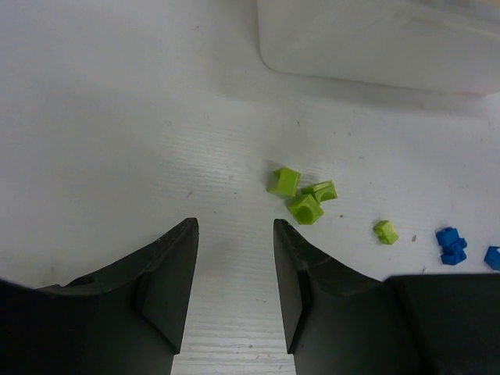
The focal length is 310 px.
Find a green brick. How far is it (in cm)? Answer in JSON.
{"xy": [285, 181], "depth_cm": 19.4}
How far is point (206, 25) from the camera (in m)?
0.20
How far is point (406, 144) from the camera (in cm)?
25.0
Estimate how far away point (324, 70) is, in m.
0.21
